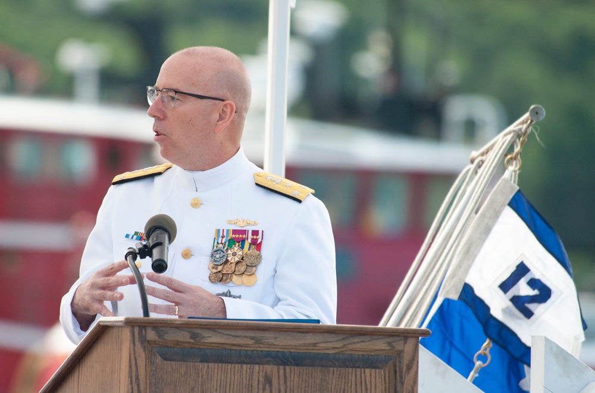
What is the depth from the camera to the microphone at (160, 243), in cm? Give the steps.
Edges: (168, 215), (152, 270)
True size across the line of sight ≈ 11.4 cm
Size in pixels = √((168 - 152)² + (270 - 215)²) = 57 px
Focal length ≈ 4310 px
Depth = focal length · true size / size in pixels = 4310 · 11.4 / 57 = 862.0 cm
